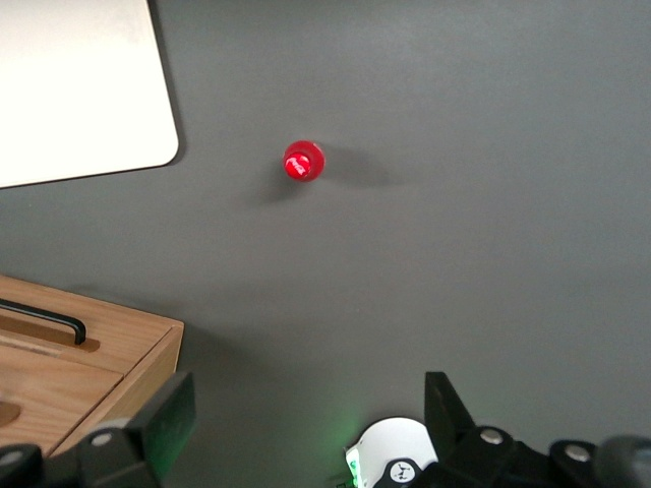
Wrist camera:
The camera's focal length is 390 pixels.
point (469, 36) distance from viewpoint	0.557 m
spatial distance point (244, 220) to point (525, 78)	0.471 m
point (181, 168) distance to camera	0.602 m
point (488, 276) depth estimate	0.644 m
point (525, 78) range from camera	0.570 m
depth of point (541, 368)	0.686 m
